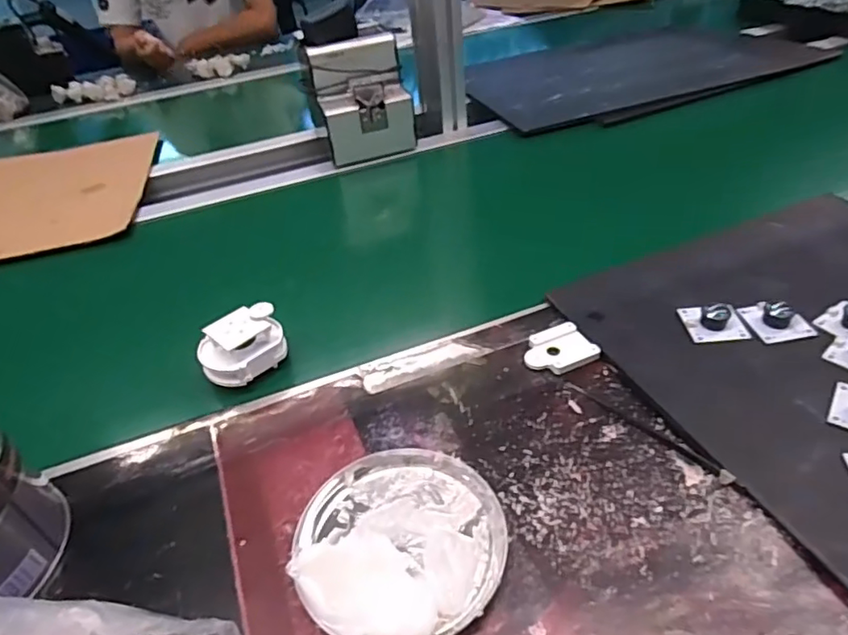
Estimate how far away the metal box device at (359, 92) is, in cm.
80.8
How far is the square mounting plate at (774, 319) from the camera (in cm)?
47.1
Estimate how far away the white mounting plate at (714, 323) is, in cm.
47.5
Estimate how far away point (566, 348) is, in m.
0.472
